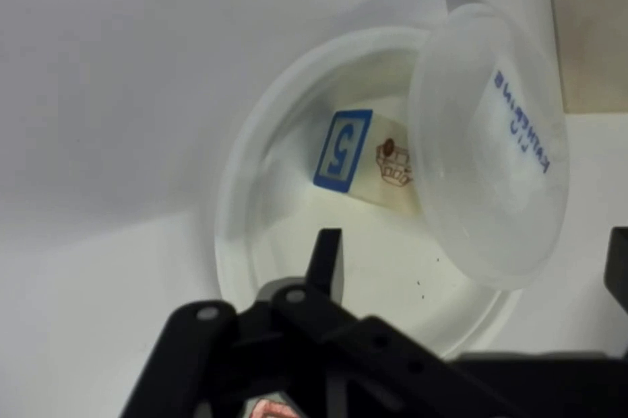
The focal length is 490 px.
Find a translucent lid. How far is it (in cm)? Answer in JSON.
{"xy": [487, 134], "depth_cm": 19.8}
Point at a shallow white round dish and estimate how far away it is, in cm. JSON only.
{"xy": [406, 285], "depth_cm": 20.5}
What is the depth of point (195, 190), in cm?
16.4
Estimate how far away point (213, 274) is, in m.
0.169
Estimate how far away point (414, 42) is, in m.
0.196
